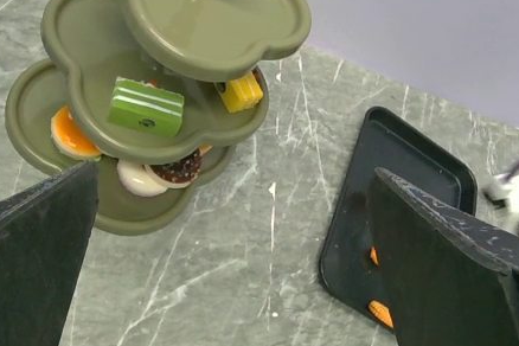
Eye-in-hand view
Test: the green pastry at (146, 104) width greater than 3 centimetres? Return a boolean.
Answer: True
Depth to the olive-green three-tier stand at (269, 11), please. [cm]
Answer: 42.4 centimetres.
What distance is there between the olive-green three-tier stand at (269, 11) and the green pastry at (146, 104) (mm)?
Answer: 140 millimetres.
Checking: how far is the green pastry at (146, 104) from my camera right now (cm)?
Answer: 41.7 centimetres.
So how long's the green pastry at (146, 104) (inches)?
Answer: 2.6 inches.
